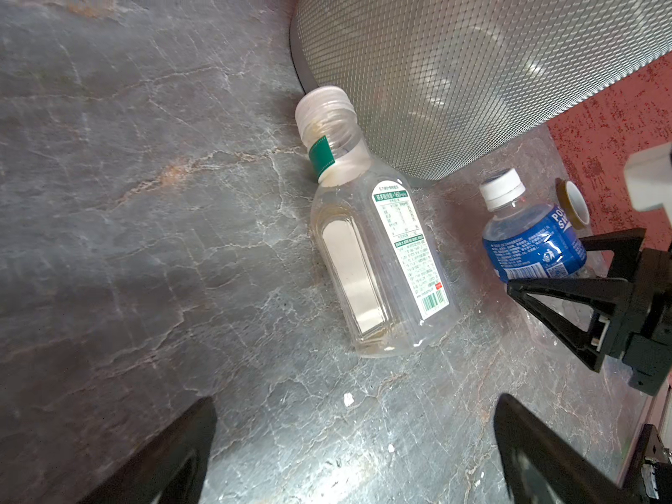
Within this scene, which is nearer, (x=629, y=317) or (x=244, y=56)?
(x=629, y=317)

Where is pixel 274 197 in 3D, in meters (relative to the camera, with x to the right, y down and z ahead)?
(-0.041, -0.034, 0.195)

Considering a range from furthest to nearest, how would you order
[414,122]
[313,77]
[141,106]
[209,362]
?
1. [313,77]
2. [414,122]
3. [141,106]
4. [209,362]

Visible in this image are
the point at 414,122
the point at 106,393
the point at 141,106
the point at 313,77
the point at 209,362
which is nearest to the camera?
the point at 106,393

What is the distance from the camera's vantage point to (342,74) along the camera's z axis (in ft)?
0.678

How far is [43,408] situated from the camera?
0.385ft

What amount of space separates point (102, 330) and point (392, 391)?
0.550 feet

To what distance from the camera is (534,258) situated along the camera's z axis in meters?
0.215

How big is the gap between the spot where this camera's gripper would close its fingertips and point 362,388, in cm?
9.9

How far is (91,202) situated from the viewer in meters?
0.144

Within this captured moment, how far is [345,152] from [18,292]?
6.44 inches

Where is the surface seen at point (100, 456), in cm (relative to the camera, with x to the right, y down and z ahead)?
(-9.4, 7.7, 12.1)

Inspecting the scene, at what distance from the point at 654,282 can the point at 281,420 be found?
24.5 centimetres

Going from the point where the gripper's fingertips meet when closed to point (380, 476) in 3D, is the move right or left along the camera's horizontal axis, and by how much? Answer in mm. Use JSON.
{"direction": "right", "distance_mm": 22}

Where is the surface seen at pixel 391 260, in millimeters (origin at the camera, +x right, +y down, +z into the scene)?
(31, 4, 155)

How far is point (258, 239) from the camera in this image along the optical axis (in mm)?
181

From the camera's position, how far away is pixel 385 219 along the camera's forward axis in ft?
0.516

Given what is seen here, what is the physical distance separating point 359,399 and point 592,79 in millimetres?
237

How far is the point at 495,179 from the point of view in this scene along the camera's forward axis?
22.5cm

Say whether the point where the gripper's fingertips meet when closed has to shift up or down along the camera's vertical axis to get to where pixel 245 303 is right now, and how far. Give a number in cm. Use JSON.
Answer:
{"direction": "up", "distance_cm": 2.3}

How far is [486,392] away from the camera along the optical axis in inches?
9.67

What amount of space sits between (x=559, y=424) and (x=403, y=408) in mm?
225

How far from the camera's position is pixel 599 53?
14.4cm

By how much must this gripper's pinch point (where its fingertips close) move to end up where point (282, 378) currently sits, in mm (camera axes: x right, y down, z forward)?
(-35, 17, 70)

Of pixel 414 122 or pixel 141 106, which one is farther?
pixel 414 122

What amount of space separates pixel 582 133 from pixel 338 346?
73.9 cm

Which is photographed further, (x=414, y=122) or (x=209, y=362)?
(x=414, y=122)
